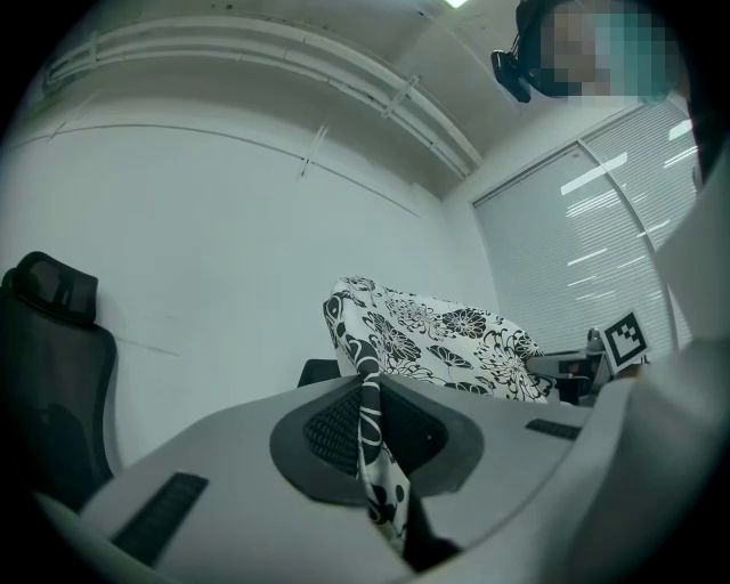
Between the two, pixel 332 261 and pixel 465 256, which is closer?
pixel 332 261

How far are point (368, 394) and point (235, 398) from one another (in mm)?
503

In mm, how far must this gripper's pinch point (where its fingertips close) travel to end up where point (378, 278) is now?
664

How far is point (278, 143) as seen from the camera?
759 millimetres

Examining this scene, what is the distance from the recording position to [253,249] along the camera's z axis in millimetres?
527

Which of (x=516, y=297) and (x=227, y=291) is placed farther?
(x=516, y=297)

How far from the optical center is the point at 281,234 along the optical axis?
1.977ft

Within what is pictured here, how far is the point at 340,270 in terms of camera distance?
2.228 ft

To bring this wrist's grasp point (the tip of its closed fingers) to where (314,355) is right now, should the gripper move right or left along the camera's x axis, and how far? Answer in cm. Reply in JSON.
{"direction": "left", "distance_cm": 17.4}

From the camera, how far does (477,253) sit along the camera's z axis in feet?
3.761

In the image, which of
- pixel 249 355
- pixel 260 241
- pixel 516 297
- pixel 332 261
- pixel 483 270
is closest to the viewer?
pixel 249 355

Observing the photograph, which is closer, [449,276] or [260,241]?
[260,241]

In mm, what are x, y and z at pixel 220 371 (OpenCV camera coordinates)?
(-400, 220, 364)

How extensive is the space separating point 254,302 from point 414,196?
4.281 feet

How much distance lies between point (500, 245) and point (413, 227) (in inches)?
25.84

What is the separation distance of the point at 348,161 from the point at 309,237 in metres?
0.744

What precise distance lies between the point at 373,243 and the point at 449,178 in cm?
129.0

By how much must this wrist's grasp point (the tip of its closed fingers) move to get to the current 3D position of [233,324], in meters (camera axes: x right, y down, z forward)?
(-0.398, 0.044, 0.316)

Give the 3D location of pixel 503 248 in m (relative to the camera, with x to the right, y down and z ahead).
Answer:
(0.961, -0.305, 1.010)

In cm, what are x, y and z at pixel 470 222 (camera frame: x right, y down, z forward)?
(83.3, -55.0, 121.4)

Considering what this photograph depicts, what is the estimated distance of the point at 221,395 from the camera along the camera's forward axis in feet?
1.119

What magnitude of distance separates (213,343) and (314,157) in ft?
3.471

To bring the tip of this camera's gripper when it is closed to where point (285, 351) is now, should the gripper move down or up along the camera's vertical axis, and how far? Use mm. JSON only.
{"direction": "down", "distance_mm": 130}

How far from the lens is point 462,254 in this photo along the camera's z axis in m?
1.240

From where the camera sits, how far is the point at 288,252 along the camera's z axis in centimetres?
59.3

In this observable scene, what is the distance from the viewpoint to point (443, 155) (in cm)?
120.7

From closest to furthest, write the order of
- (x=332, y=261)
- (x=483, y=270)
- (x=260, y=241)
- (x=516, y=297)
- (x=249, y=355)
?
(x=249, y=355), (x=260, y=241), (x=332, y=261), (x=516, y=297), (x=483, y=270)
